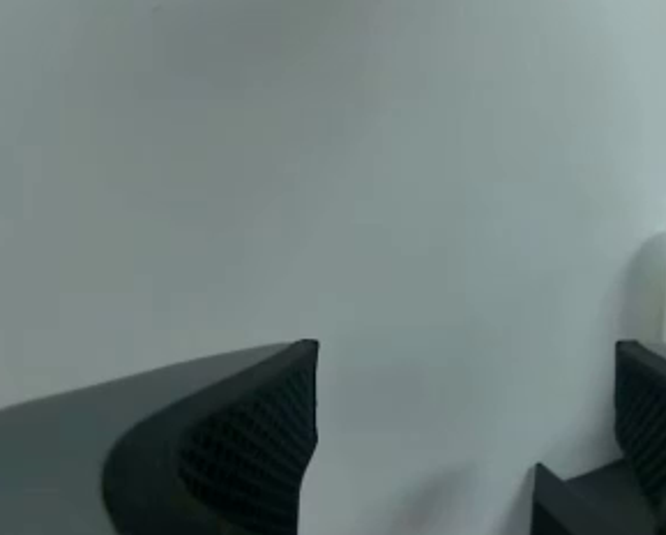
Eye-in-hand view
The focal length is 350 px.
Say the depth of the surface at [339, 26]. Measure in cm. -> Around 13.5 cm.
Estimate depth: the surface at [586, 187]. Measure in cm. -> The depth is 13.9 cm.
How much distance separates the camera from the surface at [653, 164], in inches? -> Somewhere near 5.5 in.
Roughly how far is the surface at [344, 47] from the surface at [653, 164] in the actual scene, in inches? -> Close to 7.5 in.
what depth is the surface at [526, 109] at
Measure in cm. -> It's about 13.8 cm away.
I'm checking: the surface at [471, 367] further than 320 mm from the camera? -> nope
